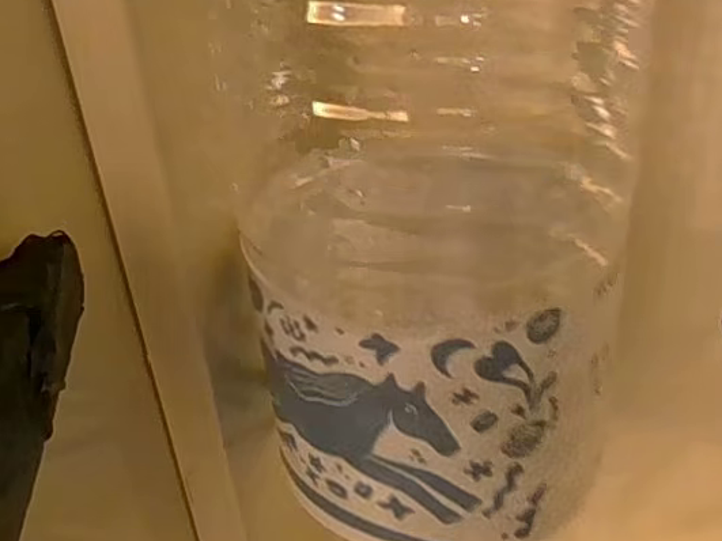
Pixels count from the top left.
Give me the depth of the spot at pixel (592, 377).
Roughly 15.7 cm.
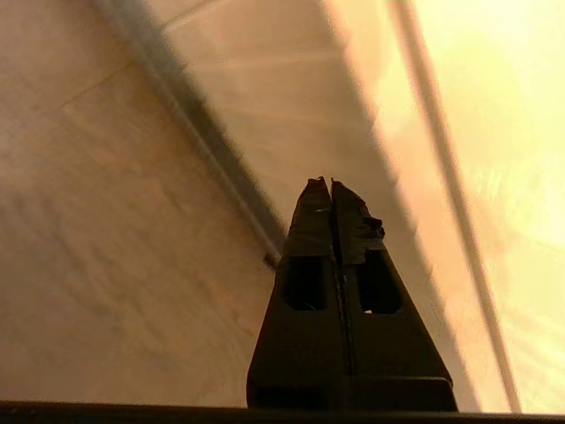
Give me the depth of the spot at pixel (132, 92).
Roughly 46.6 cm.
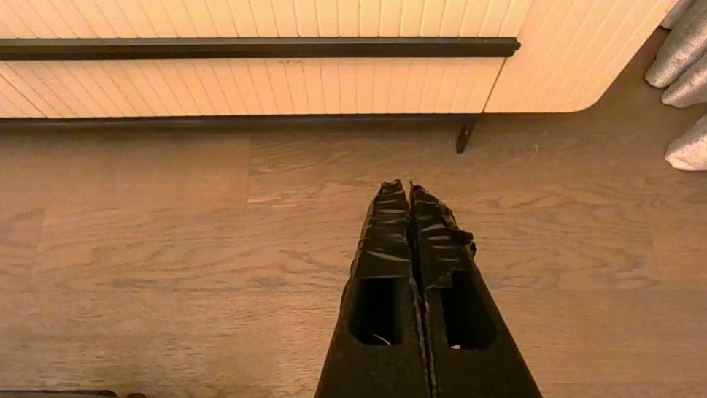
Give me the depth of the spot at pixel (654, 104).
Roughly 80.0 cm.
